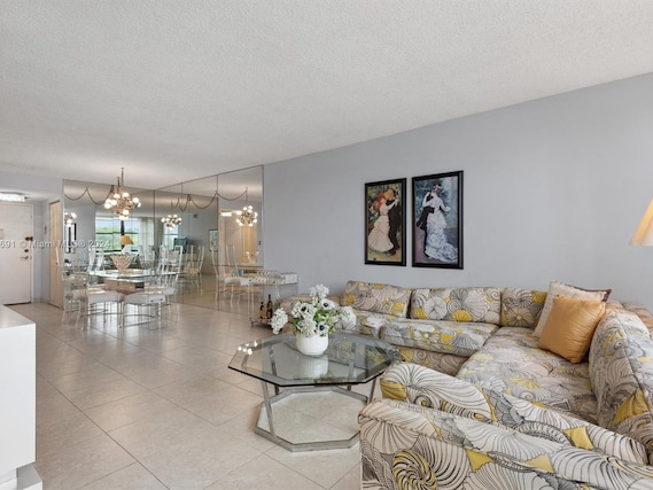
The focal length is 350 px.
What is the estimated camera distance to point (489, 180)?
3.55 metres

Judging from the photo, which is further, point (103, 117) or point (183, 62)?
point (103, 117)

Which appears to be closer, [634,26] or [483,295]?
[634,26]

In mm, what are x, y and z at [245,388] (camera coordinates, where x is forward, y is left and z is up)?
(3020, 694, -1225)

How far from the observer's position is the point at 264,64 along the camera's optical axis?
260 centimetres

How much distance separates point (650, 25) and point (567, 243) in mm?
1677

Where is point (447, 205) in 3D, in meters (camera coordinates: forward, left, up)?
(3.80, -1.31, 0.42)

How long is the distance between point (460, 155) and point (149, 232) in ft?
22.3

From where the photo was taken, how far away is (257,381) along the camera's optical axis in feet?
10.3

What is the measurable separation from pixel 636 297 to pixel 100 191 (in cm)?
880

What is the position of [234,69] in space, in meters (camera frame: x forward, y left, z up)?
(2.67, 0.69, 1.32)

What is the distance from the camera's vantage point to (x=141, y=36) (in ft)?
7.36

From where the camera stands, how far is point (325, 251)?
495 cm

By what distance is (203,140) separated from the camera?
448 centimetres

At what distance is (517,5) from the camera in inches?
76.6

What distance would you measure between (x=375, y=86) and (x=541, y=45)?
119 centimetres

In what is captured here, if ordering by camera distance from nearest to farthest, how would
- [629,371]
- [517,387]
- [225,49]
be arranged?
[629,371], [517,387], [225,49]

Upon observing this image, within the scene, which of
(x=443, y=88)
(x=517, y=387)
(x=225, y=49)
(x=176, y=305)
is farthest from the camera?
(x=176, y=305)

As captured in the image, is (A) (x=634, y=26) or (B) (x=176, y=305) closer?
(A) (x=634, y=26)

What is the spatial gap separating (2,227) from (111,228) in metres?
1.85

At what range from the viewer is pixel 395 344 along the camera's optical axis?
10.7 ft

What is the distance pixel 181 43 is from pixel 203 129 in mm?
1781

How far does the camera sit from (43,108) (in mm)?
3401
